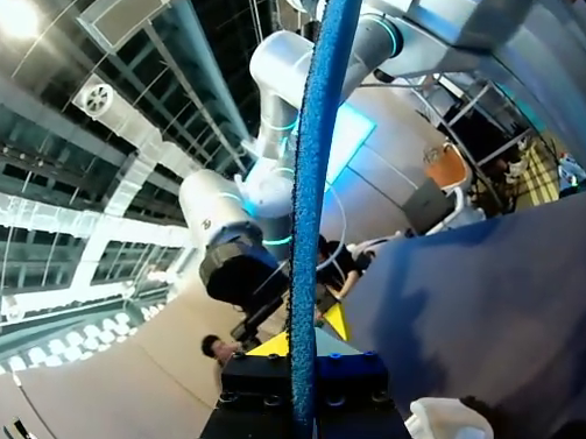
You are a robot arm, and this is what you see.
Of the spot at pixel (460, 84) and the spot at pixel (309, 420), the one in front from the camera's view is the spot at pixel (309, 420).
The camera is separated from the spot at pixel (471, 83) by 1.42 metres.
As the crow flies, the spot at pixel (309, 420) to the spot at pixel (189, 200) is 0.38 metres.
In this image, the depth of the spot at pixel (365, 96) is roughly 2.08 metres.
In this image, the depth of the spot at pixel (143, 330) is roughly 2.01 metres.
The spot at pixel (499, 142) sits 1.57 metres from the camera.
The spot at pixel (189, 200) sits 0.38 metres from the camera.
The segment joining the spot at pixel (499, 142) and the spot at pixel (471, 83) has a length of 0.60 metres.
